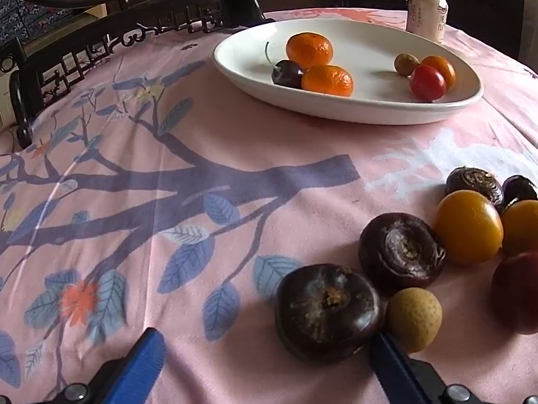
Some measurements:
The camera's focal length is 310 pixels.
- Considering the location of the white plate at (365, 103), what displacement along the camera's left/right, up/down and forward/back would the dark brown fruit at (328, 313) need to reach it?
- Right 3.7 centimetres, then up 11.2 centimetres, then forward 5.6 centimetres.
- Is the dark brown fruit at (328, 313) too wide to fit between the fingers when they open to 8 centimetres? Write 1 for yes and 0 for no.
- 0
